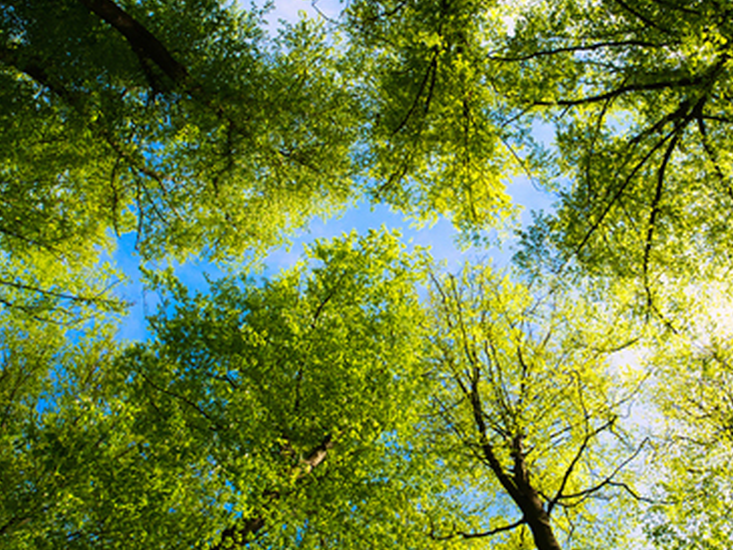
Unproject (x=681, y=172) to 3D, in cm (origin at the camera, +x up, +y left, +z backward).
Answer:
(177, -531, -880)

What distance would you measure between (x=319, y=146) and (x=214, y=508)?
6565mm

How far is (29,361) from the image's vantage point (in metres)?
17.7

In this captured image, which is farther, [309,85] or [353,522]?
[309,85]

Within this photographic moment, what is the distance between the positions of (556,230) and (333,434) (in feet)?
16.5

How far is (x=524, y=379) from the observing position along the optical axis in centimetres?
1152

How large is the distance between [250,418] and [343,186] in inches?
194

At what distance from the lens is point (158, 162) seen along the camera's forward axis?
12.6 metres

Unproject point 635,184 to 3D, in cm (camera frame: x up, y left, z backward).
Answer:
(152, -442, -876)

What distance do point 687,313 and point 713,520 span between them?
165 inches

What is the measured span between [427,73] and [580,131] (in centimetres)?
306

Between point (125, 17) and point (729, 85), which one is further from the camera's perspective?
point (125, 17)

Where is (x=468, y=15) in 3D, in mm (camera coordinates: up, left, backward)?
(3235, -1304, -7140)

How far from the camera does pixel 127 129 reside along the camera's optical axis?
1157cm

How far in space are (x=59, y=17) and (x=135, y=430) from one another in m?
6.93

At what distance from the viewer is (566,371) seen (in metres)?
11.8

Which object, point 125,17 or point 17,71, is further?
point 17,71

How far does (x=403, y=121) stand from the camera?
7.86 metres

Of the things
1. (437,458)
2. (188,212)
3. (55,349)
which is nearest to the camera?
(437,458)

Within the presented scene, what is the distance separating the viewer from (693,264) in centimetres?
895

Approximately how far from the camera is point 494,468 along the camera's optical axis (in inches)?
392

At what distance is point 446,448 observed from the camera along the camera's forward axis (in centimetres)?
1091

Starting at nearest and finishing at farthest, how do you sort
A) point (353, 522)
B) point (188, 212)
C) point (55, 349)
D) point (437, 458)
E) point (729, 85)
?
point (729, 85) < point (353, 522) < point (437, 458) < point (188, 212) < point (55, 349)
